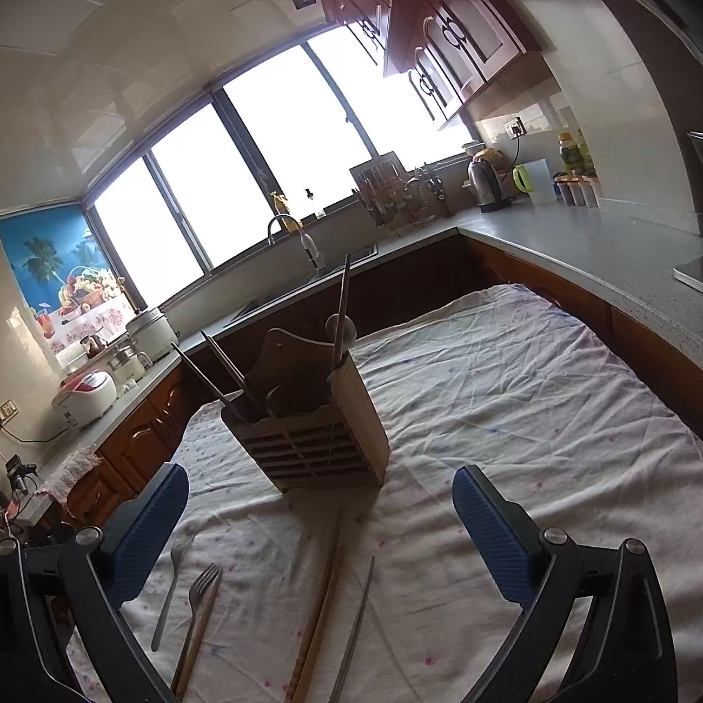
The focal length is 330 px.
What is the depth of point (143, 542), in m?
0.07
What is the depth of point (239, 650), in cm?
22.1
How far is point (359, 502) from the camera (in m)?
0.34
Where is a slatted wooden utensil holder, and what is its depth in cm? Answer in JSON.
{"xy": [324, 438], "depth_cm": 32.9}
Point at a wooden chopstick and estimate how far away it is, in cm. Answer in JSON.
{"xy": [213, 589], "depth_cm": 30.2}
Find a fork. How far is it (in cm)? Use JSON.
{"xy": [177, 552], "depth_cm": 36.9}
